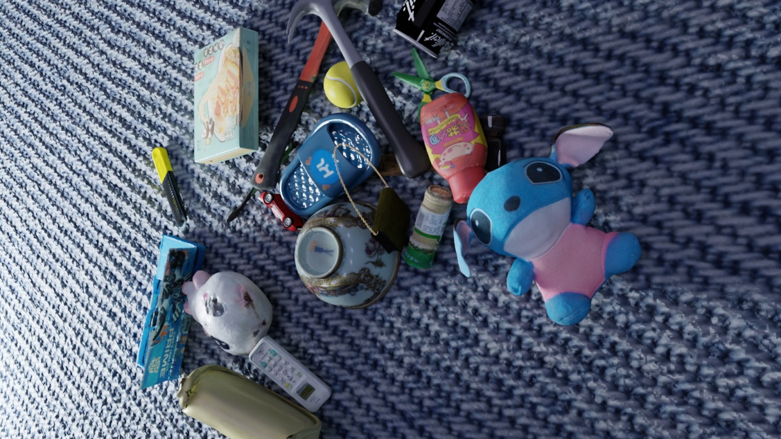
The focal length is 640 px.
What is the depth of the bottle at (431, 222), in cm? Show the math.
Endpoints: (443, 186), (414, 267)
Actual size: about 11.3 cm
Size in pixels = sqrt((443 - 414)^2 + (267 - 186)^2) = 86 px
Depth = focal length * actual size / size in pixels = 640 * 11.3 / 86 = 84.1 cm
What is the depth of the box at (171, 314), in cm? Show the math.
Endpoints: (183, 239), (153, 385)
Actual size: about 25.5 cm
Size in pixels = sqrt((183 - 153)^2 + (385 - 239)^2) = 149 px
Depth = focal length * actual size / size in pixels = 640 * 25.5 / 149 = 109.5 cm
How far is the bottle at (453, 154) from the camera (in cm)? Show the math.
Endpoints: (429, 101), (466, 203)
Actual size: about 13.5 cm
Size in pixels = sqrt((466 - 429)^2 + (203 - 101)^2) = 109 px
Depth = focal length * actual size / size in pixels = 640 * 13.5 / 109 = 79.3 cm
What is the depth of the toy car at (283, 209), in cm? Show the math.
Endpoints: (263, 191), (299, 229)
Actual size: about 8.2 cm
Size in pixels = sqrt((299 - 263)^2 + (229 - 191)^2) = 52 px
Depth = focal length * actual size / size in pixels = 640 * 8.2 / 52 = 100.9 cm
